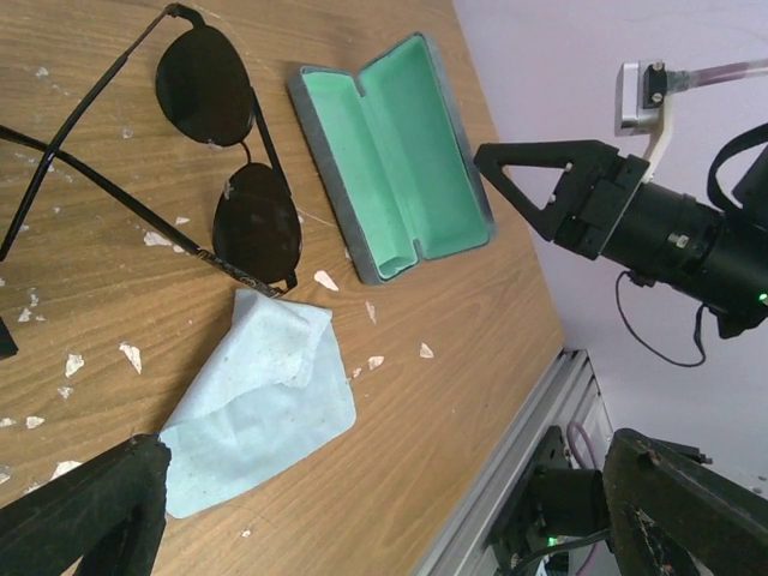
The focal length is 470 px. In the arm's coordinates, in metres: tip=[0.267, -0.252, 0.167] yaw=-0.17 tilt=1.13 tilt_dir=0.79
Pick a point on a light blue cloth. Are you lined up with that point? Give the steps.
Light blue cloth: at (268, 399)
Where the gripper would land if lowered straight down: (88, 474)
Error right in the image ≈ 0.084 m
Error up in the image ≈ 0.041 m
Image right, in the arm's axes = (cos(yaw), sin(yaw)) = (cos(-0.17), sin(-0.17)) = (0.986, -0.169)
Image up, in the arm's axes = (-sin(yaw), cos(yaw)) = (0.169, 0.986)
Move = error right · image right + error up · image up = 0.084 · (0.986, -0.169) + 0.041 · (0.169, 0.986) = (0.090, 0.026) m
Goal = tip + move = (0.267, -0.252) + (0.090, 0.026) = (0.357, -0.226) m
Distance to move = √(0.090² + 0.026²) = 0.094 m
Lined up (within 0.02 m)? 0.094 ≥ 0.02, so no
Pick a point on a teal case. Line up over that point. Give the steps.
Teal case: at (385, 135)
Where the gripper would land if lowered straight down: (88, 474)
Error right in the image ≈ 0.152 m
Error up in the image ≈ 0.251 m
Image right, in the arm's axes = (cos(yaw), sin(yaw)) = (cos(-0.17), sin(-0.17)) = (0.986, -0.169)
Image up, in the arm's axes = (-sin(yaw), cos(yaw)) = (0.169, 0.986)
Move = error right · image right + error up · image up = 0.152 · (0.986, -0.169) + 0.251 · (0.169, 0.986) = (0.192, 0.222) m
Goal = tip + move = (0.267, -0.252) + (0.192, 0.222) = (0.459, -0.030) m
Distance to move = √(0.192² + 0.222²) = 0.294 m
Already lined up (within 0.02 m)? 0.294 ≥ 0.02, so no
